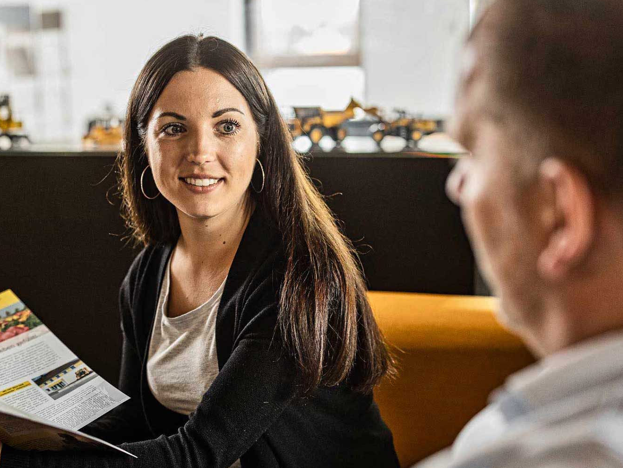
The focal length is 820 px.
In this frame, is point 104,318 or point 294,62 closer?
point 104,318

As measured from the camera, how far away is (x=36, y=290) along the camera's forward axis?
6.70 feet

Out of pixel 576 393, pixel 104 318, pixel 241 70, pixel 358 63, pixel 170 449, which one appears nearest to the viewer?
pixel 576 393

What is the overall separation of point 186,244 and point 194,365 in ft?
0.70

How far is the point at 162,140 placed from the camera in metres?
1.25

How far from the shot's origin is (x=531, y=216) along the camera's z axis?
1.46 feet

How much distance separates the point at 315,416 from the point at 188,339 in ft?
0.77

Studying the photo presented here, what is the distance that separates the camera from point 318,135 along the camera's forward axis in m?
1.93

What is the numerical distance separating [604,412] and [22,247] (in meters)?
1.85

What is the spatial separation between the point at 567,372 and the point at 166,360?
3.04 feet

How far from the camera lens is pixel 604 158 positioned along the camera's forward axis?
0.41m

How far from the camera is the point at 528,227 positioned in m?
0.45

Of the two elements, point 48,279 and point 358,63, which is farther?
point 358,63

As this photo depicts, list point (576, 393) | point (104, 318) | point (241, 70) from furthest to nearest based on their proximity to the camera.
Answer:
point (104, 318) > point (241, 70) > point (576, 393)

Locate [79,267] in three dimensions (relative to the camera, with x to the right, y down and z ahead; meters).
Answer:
(-0.57, 0.08, 2.00)

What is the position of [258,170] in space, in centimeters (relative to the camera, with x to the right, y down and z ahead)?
(-8, -10, 131)

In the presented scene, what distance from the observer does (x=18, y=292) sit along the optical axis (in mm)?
2053

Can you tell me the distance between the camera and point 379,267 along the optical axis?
1.85 metres

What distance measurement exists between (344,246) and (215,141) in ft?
0.83

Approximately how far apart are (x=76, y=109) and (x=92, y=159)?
9.60 feet

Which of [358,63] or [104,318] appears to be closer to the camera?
[104,318]

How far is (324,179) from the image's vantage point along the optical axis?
1846mm

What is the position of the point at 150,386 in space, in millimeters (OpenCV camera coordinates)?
(-255, 241, 1285)
